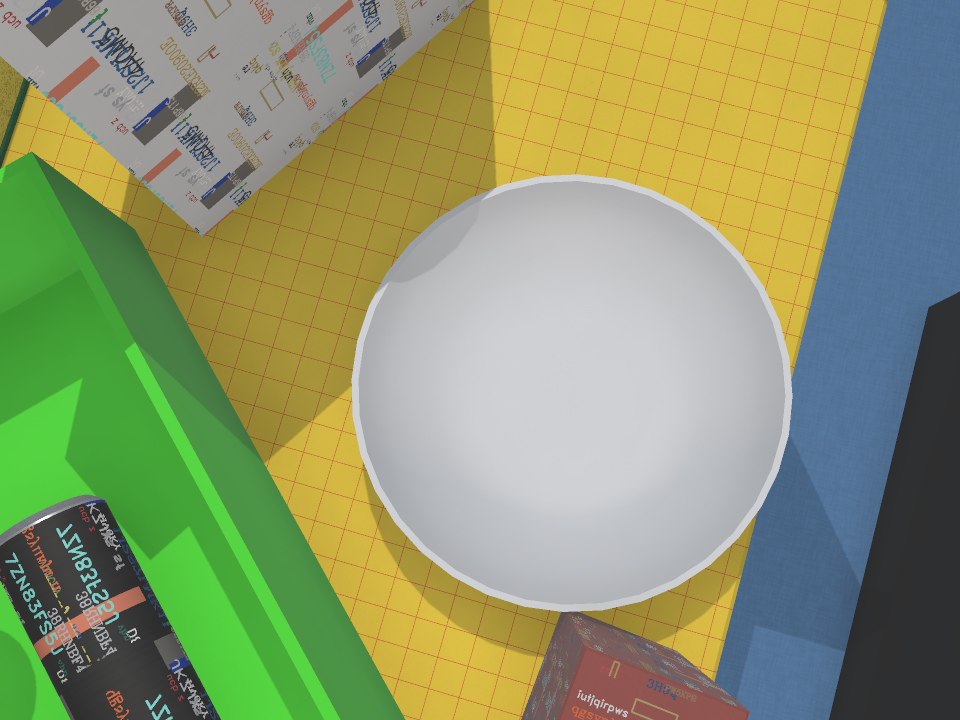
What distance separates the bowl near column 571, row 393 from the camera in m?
0.534
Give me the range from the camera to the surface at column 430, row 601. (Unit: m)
0.527
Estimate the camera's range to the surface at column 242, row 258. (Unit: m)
0.552
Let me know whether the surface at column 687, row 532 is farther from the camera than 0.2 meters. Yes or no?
Yes.
